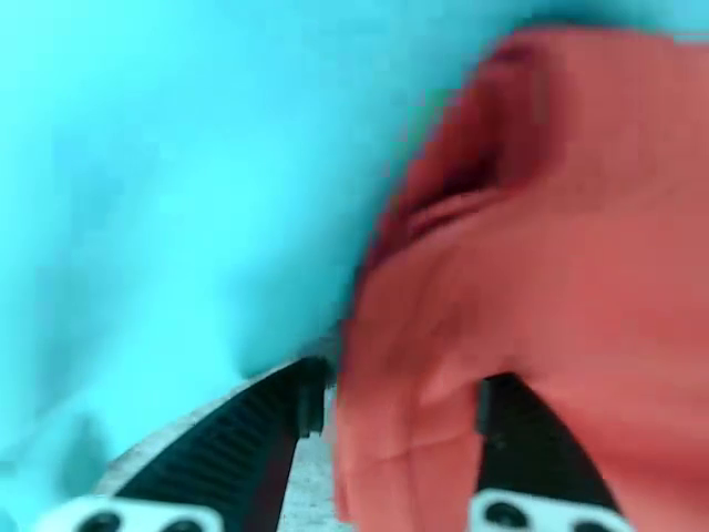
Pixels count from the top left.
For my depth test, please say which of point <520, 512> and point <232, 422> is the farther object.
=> Point <232, 422>
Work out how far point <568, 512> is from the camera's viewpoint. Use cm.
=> Approximately 7.7 cm
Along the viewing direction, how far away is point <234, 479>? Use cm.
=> Approximately 8.6 cm
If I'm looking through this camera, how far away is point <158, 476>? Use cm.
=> Approximately 8.5 cm
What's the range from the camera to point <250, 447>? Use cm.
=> Approximately 9.3 cm
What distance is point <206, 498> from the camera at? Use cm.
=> Approximately 8.2 cm
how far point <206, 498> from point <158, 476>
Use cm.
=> Approximately 1.0 cm
